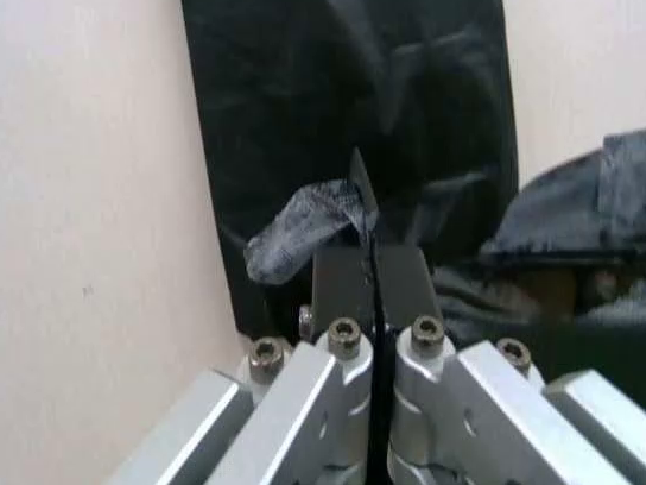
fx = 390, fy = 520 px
- Where along the depth axis is the surface at column 501, row 104, counting from the camera?
- ~387 millimeters
- Need depth of the surface at column 411, row 187 from the camera.
- ~386 millimeters
- How far back from the lens is the surface at column 442, row 117?
- ~377 millimeters
